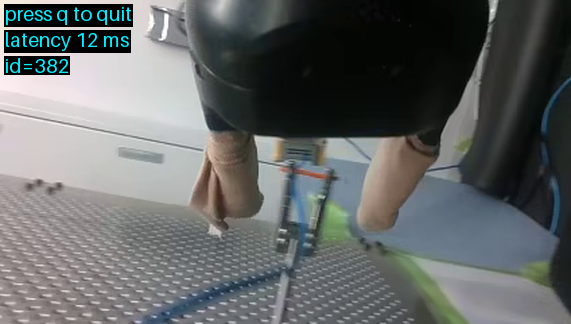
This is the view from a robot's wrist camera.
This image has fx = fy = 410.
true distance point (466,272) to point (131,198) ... 0.562 meters
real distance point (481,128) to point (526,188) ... 0.233 meters
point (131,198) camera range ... 0.661 meters
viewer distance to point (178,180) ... 1.117 meters
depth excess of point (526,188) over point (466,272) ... 0.475 meters
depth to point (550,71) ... 1.102 meters
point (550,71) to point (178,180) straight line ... 1.045 meters
